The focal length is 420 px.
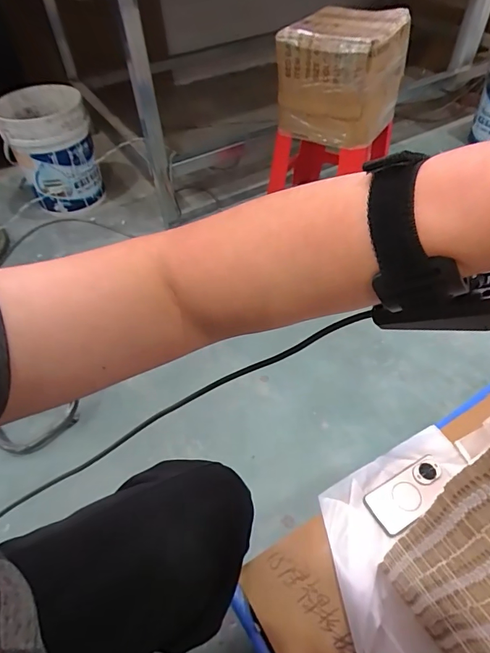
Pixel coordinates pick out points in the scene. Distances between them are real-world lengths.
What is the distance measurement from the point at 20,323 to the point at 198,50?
8.076 ft

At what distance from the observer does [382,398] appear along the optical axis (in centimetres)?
109.1

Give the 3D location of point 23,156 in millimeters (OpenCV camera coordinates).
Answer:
(-792, -608, 1493)

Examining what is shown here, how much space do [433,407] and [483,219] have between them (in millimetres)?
1020

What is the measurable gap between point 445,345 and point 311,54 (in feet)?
2.861

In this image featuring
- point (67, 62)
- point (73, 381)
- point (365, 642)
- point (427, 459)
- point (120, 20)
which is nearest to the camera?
point (73, 381)

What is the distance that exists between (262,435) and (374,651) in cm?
46.7

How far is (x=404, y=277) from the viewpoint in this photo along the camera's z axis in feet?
0.621

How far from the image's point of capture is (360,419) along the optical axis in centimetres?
102.4

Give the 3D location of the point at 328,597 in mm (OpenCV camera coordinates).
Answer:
(134, 437, 673)

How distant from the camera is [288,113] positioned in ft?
4.198

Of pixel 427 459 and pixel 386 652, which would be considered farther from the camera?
pixel 427 459

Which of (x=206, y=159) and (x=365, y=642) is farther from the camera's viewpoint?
(x=206, y=159)

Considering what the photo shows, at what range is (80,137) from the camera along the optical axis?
4.805 feet

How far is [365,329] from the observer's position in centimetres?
125.4

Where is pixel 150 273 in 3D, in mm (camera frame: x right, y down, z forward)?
(-59, -33, 262)

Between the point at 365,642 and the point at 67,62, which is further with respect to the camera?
the point at 67,62

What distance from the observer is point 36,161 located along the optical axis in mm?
1491

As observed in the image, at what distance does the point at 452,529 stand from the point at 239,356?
0.724 metres

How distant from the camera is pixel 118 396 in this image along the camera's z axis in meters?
1.105

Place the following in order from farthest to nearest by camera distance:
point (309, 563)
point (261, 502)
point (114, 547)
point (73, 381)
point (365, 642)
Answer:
1. point (261, 502)
2. point (309, 563)
3. point (365, 642)
4. point (114, 547)
5. point (73, 381)

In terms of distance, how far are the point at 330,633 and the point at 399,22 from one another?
1480 mm

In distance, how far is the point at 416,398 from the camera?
42.98 inches
